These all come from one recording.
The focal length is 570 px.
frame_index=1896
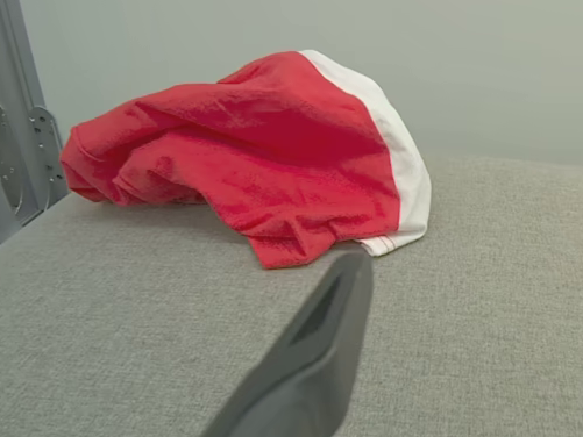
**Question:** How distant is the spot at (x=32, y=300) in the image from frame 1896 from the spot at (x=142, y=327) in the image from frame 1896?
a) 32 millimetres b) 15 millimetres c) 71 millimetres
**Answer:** c) 71 millimetres

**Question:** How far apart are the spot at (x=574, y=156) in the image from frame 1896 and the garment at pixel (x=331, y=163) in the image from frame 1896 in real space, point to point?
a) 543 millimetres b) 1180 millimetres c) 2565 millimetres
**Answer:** a) 543 millimetres

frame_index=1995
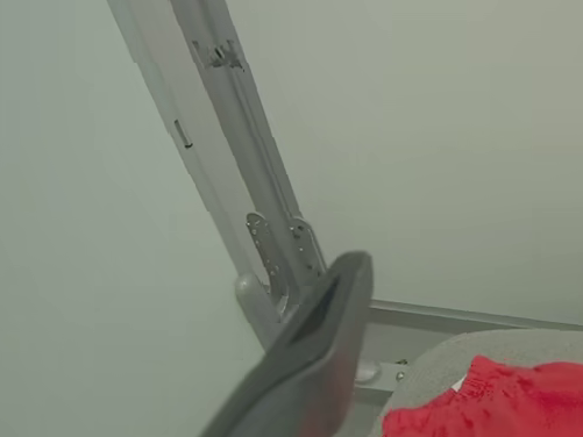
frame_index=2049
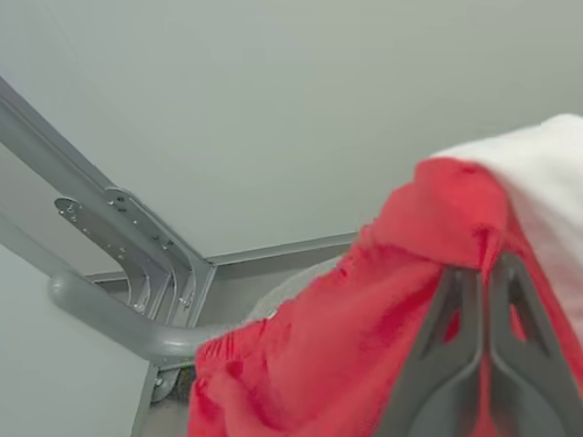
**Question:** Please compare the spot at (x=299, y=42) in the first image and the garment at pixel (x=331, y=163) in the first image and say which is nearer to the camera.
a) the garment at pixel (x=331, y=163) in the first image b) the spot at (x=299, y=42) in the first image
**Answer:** a) the garment at pixel (x=331, y=163) in the first image

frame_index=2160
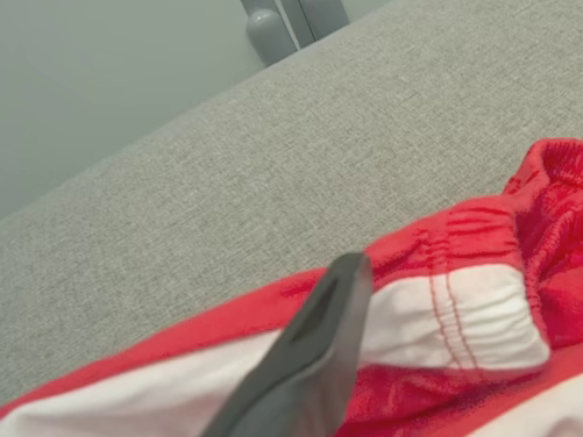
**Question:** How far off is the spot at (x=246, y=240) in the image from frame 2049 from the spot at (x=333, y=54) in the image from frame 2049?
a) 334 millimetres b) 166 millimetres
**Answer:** a) 334 millimetres

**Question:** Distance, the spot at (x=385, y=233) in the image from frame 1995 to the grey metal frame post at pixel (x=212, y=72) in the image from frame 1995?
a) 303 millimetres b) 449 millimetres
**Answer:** a) 303 millimetres

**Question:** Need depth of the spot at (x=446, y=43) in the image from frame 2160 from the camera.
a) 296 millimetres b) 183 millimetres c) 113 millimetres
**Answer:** a) 296 millimetres

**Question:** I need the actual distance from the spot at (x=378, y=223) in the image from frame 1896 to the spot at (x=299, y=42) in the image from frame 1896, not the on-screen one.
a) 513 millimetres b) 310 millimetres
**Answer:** a) 513 millimetres

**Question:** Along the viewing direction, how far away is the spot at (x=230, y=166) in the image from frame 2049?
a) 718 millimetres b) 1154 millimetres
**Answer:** a) 718 millimetres

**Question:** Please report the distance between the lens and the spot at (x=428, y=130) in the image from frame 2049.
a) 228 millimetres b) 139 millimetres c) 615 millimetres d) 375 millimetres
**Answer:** c) 615 millimetres

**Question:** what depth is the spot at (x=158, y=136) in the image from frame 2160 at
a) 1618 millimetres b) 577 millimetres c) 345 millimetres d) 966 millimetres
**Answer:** c) 345 millimetres

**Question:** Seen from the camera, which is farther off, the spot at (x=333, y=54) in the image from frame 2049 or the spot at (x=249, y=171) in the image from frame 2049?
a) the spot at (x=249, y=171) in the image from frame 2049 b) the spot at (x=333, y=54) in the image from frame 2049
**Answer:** a) the spot at (x=249, y=171) in the image from frame 2049

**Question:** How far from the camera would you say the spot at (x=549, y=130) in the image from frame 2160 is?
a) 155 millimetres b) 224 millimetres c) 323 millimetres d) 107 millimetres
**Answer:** b) 224 millimetres

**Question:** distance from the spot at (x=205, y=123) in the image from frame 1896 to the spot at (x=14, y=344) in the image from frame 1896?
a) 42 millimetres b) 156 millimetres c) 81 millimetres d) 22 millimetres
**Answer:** b) 156 millimetres

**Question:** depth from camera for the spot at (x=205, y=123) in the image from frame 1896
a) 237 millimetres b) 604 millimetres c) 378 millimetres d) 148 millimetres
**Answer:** c) 378 millimetres

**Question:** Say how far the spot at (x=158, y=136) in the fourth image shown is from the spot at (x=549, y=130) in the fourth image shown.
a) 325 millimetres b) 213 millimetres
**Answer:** b) 213 millimetres

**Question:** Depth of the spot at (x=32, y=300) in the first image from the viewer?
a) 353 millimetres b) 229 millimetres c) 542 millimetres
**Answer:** a) 353 millimetres

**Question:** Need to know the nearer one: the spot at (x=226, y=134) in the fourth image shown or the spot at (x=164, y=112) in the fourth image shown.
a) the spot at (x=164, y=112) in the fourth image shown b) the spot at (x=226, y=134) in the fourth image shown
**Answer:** b) the spot at (x=226, y=134) in the fourth image shown

